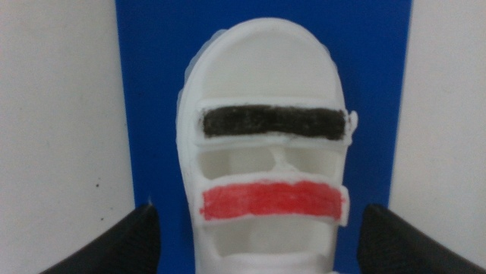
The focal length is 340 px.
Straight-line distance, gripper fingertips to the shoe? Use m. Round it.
From the fingertips, the distance to the shoe comes to 0.03 m.
